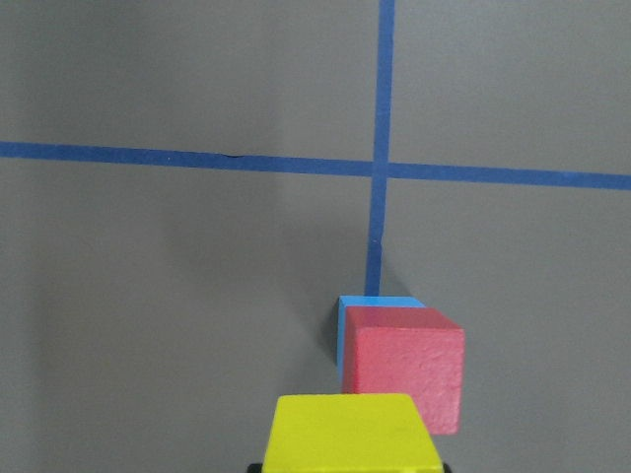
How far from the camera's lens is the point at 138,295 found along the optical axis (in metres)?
0.301

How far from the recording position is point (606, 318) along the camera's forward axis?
1.020 feet

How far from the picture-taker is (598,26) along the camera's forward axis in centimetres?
29.7

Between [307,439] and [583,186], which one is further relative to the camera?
[583,186]

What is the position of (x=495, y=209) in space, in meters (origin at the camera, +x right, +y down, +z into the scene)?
(0.119, -0.019, 0.304)

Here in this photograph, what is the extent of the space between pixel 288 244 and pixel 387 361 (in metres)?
0.118

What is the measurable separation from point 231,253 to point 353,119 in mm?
118

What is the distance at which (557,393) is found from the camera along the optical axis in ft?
1.028

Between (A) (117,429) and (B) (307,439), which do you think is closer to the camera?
(B) (307,439)

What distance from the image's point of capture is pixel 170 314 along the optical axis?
30.2 centimetres

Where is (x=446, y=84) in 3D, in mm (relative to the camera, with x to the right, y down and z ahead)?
(85, -100, 297)

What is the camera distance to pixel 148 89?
29.2cm

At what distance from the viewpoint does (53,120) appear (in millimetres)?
292

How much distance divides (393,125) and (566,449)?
0.253 m

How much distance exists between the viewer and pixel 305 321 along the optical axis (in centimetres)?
30.5

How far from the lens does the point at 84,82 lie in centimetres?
29.0

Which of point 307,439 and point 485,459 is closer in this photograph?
point 307,439

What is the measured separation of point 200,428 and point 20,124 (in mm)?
230

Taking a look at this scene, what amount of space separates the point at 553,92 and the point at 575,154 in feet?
0.142

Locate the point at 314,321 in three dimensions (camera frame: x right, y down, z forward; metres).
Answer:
(-0.001, 0.056, 0.305)

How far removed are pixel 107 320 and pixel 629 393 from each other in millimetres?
358
